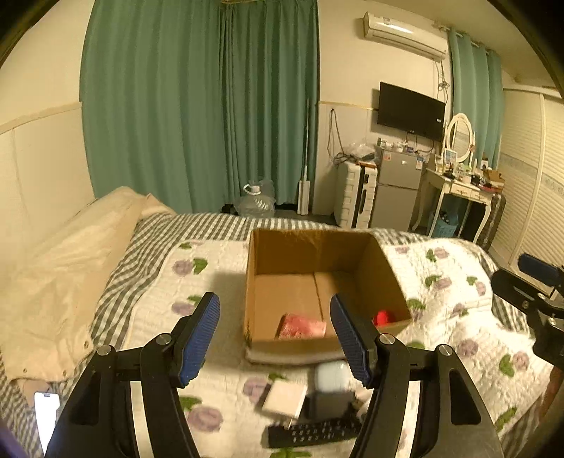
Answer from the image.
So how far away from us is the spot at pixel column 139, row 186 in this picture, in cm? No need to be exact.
Somewhere near 104 cm.
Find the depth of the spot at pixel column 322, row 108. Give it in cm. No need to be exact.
Somewhere near 174 cm.
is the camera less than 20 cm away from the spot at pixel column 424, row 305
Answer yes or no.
no
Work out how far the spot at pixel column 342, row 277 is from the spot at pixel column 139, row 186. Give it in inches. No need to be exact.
It's about 46 in.
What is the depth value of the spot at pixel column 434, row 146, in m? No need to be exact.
Roughly 1.61 m.
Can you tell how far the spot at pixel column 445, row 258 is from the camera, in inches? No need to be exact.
It's 17 in away.
